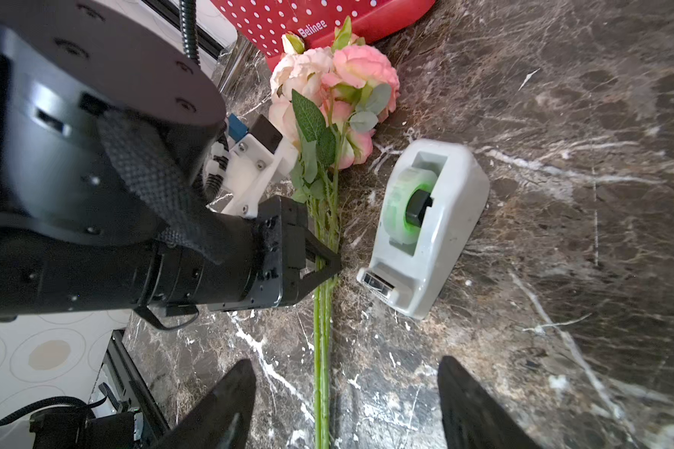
Where does the bouquet at (335, 87) sit laterally compared with the fingertips in centimeters? No need to be exact. Don't use digits.
=> left: one centimetre
How far is the bouquet at (335, 87) in front of your fingers, counting only the direction they point in centimeters? No need to be exact. Don't use digits.
=> twenty centimetres
In the wrist cam, what up/down offset separates the end effector's pointing axis from the bouquet at (335, 87) in centimeters? No need to be exact. Don't use digits.
=> up: nine centimetres
